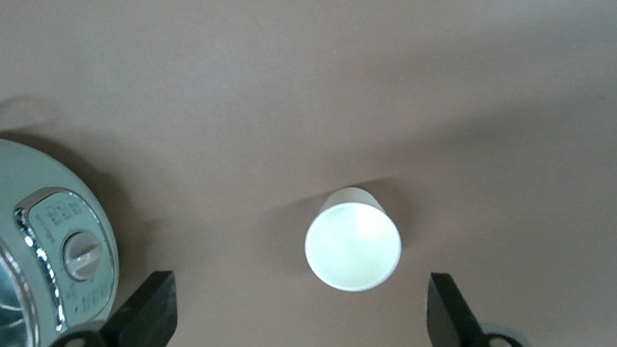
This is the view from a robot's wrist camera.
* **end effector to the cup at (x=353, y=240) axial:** 0.187 m
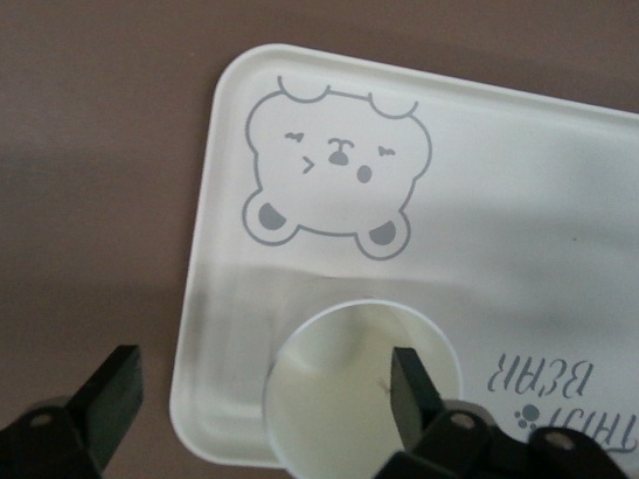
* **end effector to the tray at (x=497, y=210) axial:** 0.098 m
